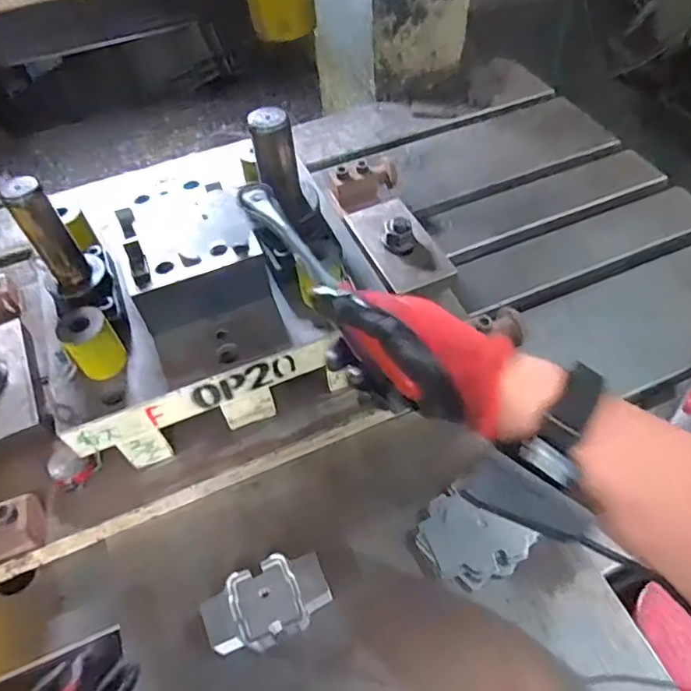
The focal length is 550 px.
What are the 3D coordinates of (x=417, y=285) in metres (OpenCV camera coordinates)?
(0.087, -0.073, 0.662)

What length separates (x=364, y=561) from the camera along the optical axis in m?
0.52

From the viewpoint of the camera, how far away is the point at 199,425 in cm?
56.7

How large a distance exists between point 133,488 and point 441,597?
0.32m

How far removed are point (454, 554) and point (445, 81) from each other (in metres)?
1.00

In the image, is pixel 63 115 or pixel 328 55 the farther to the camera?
pixel 63 115

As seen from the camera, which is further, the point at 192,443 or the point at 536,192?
the point at 536,192

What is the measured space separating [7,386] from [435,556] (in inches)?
18.64

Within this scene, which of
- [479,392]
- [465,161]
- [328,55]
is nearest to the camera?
[479,392]

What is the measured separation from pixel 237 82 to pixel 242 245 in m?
1.73

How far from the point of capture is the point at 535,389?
0.33 meters

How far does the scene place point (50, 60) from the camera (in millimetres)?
2027

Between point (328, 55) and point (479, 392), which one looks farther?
point (328, 55)

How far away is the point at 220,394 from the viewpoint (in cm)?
52.9

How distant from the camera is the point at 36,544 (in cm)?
51.1

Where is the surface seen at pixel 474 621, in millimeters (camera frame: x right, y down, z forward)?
(114, 244, 482)

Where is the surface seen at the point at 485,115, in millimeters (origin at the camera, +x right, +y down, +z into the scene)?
(287, -469, 1111)

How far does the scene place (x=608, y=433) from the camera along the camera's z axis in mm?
315

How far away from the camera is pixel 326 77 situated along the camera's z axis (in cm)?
135.9

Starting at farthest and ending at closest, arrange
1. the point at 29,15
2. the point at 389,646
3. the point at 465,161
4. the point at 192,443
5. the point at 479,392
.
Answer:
1. the point at 29,15
2. the point at 465,161
3. the point at 192,443
4. the point at 389,646
5. the point at 479,392

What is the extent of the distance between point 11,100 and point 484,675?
2450 mm

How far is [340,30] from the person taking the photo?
121.7 centimetres

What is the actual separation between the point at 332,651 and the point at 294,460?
0.591 ft
